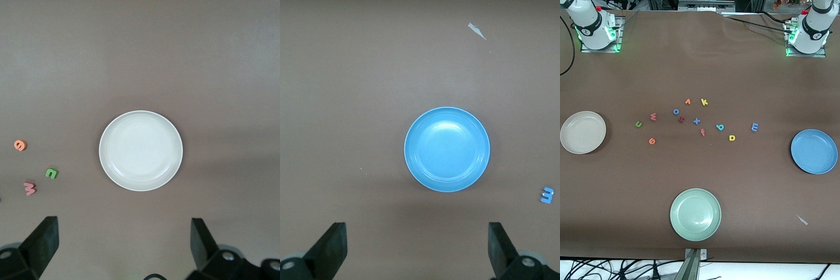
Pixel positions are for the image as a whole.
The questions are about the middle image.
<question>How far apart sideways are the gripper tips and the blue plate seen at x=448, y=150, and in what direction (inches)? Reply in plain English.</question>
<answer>To be in line with the blue plate seen at x=448, y=150, the fingertips should slide 1.7 inches right.</answer>
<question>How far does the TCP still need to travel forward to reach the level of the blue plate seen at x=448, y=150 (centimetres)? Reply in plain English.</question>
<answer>The forward offset of the blue plate seen at x=448, y=150 from the gripper's fingertips along the gripper's pointing direction is 40.8 centimetres.</answer>
